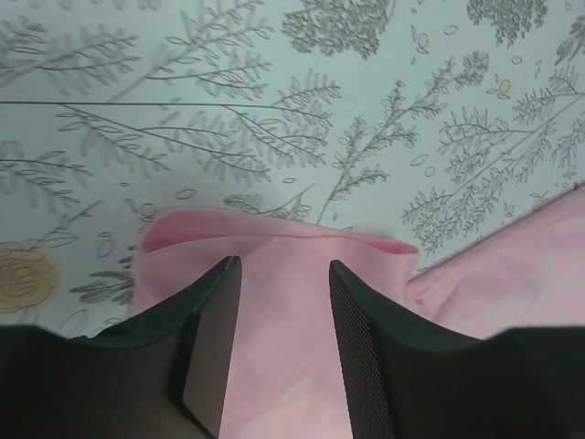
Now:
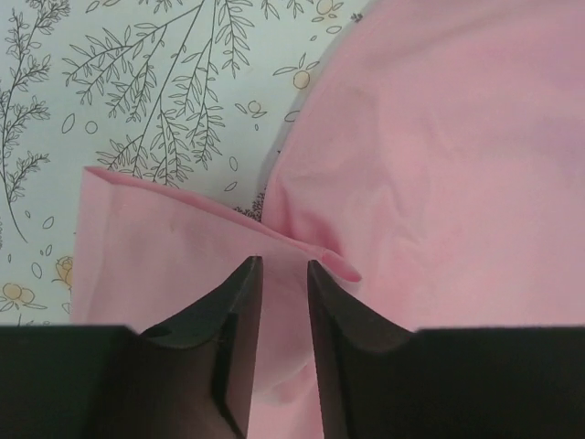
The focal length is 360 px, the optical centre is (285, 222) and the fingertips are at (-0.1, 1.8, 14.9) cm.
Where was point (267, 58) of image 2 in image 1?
[534, 184]
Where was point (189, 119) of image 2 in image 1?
[480, 199]
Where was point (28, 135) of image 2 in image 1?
[388, 152]
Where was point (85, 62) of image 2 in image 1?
[461, 124]
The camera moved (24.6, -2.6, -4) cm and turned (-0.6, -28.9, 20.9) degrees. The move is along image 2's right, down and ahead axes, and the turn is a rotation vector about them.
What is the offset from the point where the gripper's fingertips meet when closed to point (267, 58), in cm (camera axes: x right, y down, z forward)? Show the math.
Match in image 1: (534, 184)
Lens distortion: small
Without the rotation = (534, 184) rotated by (0.6, 28.9, -20.9) degrees = (929, -57)
Disparity in x = 929 - 267 = 662 px
Pixels from centre = 929 - 285 = 644 px
Depth = (focal length * move right - pixels from centre * move ahead) / disparity = (360 * 24.6 - 644 * (-4)) / 662 = (8856 - (-2576)) / 662 = 11432 / 662 = 17.3 cm
Right of the camera = (x - centre x) * depth / focal length = (267 - 285) * 17.3 / 360 = -0.9 cm
Down from the camera = (y - centre y) * depth / focal length = (58 - 222) * 17.3 / 360 = -7.9 cm
From the fingertips = (right, down, depth) - fingertips = (-0.9, -7.9, 17.3) - (-0.1, 1.8, 14.9) = (-0.8, -9.7, 2.4) cm
Would closing now pinch that exact spot? no
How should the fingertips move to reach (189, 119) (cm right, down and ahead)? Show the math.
Match in image 1: (480, 199)
Lens distortion: small
Without the rotation = (480, 199) rotated by (0.6, 28.9, -20.9) degrees = (797, 25)
Disparity in x = 797 - 189 = 608 px
Pixels from centre = 797 - 285 = 512 px
Depth = (focal length * move right - pixels from centre * move ahead) / disparity = (360 * 24.6 - 512 * (-4)) / 608 = (8856 - (-2048)) / 608 = 10904 / 608 = 17.9 cm
Right of the camera = (x - centre x) * depth / focal length = (189 - 285) * 17.9 / 360 = -4.8 cm
Down from the camera = (y - centre y) * depth / focal length = (119 - 222) * 17.9 / 360 = -5.1 cm
From the fingertips = (right, down, depth) - fingertips = (-4.8, -5.1, 17.9) - (-0.1, 1.8, 14.9) = (-4.7, -6.9, 3.0) cm
Would closing now pinch that exact spot? no
